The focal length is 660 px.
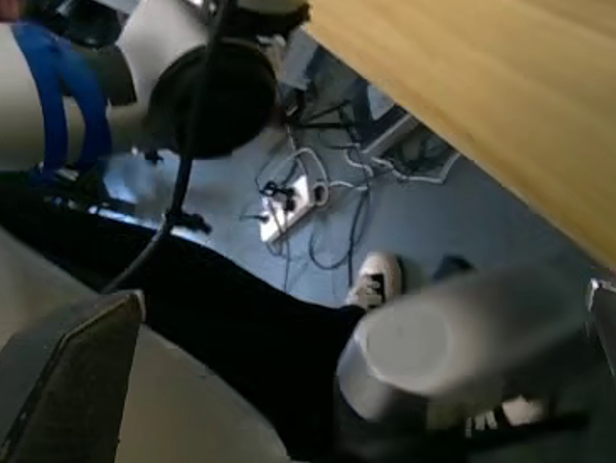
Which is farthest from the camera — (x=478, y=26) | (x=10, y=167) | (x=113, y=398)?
(x=478, y=26)

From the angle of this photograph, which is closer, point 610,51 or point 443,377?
point 610,51

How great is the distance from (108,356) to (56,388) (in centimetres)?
1.9

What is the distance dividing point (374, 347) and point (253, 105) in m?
0.20

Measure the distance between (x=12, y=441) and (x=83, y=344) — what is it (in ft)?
0.06

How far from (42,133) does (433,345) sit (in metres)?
0.28

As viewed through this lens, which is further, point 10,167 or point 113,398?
point 10,167

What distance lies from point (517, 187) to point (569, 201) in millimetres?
38

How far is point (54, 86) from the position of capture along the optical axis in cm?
29.6

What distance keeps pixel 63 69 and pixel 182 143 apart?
2.56 inches

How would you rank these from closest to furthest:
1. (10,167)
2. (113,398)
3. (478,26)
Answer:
(113,398) < (10,167) < (478,26)

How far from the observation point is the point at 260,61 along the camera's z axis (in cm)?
32.1

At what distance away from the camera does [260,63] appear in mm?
321

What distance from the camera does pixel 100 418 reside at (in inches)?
3.46

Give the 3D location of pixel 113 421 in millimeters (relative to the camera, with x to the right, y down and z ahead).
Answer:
(-28, 27, 93)

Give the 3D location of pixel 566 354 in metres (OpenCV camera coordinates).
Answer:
(0.183, 0.087, 0.462)

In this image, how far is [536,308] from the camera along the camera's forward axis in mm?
472

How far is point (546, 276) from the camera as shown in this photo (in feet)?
1.63

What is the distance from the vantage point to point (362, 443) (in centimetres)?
44.9

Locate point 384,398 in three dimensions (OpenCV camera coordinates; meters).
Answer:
(0.051, 0.111, 0.438)

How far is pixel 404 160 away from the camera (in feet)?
4.97

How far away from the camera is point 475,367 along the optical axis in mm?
444

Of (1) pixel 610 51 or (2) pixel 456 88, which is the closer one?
(1) pixel 610 51
